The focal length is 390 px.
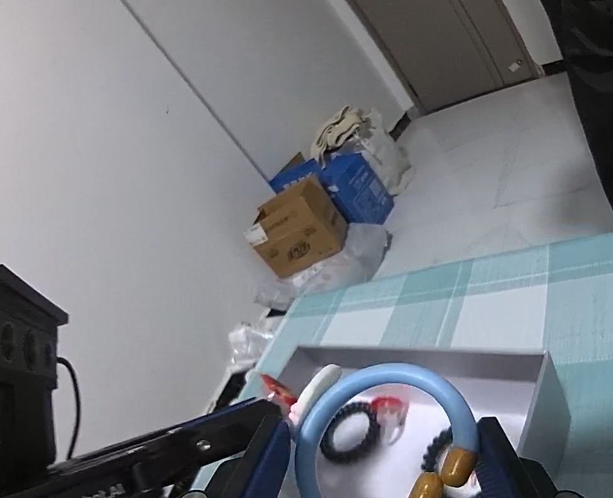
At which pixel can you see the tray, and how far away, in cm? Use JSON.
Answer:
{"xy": [550, 408], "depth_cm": 13.4}

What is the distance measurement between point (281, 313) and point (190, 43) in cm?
112.3

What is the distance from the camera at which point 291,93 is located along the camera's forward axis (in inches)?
67.94

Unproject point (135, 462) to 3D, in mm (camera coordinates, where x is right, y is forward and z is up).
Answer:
(-63, 110, -68)

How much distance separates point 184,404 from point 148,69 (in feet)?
3.699

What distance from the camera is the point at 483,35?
6.247 feet

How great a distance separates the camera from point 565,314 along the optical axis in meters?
0.214

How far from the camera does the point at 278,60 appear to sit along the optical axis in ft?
5.595

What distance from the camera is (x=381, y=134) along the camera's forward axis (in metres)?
1.609

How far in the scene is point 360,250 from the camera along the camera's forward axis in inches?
48.56

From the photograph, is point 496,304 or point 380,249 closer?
point 496,304

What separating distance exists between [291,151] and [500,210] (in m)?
0.902

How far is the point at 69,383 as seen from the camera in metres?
0.865

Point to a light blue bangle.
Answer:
(309, 445)

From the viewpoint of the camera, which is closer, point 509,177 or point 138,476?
point 138,476

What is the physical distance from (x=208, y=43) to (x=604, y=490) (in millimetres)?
1727

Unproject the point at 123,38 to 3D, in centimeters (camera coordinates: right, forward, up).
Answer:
(-68.9, 115.2, 78.1)

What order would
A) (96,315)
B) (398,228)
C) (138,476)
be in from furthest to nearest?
(398,228) → (96,315) → (138,476)

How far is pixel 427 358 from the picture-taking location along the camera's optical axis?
0.194 metres
